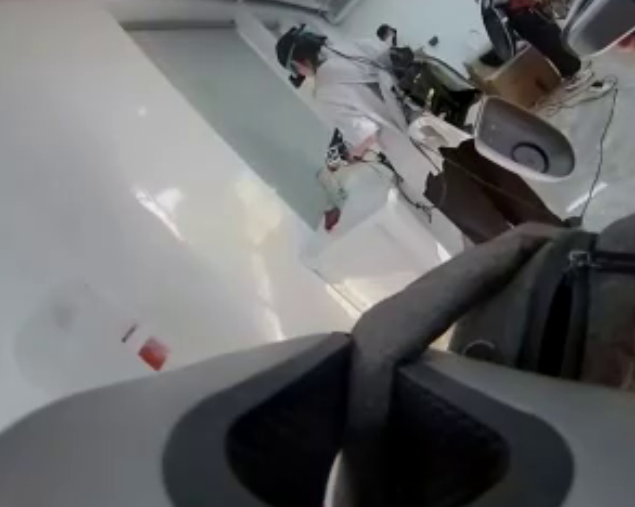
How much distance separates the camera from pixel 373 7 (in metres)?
3.596

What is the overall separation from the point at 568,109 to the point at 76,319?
9.242ft

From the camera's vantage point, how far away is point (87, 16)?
1190mm

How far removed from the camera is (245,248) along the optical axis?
133.4 centimetres

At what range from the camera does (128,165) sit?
3.613ft

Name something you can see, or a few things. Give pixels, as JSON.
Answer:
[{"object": "strap", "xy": [382, 427]}]

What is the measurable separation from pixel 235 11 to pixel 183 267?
258.8cm

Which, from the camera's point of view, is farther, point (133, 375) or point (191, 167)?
point (191, 167)

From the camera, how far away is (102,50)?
1193mm

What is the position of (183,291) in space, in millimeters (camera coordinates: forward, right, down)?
(1065, -438, 135)

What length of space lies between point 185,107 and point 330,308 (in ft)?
3.912

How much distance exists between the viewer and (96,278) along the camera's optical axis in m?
0.881

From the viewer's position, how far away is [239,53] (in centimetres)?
232.1

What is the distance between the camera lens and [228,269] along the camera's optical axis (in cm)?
122.8

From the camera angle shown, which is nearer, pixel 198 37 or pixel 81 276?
pixel 81 276

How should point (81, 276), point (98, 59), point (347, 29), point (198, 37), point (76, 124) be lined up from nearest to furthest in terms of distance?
point (81, 276) → point (76, 124) → point (98, 59) → point (198, 37) → point (347, 29)

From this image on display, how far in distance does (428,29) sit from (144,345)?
467.1 centimetres

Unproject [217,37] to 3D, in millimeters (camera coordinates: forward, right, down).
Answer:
(2227, -861, -1713)
